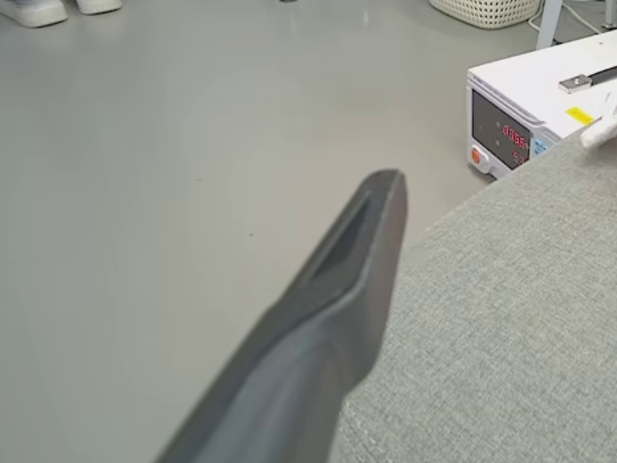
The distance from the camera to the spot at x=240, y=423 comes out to 7.1 centimeters.
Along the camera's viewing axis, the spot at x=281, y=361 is 7.6 centimeters out.
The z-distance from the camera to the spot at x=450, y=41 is 139.7 centimeters.
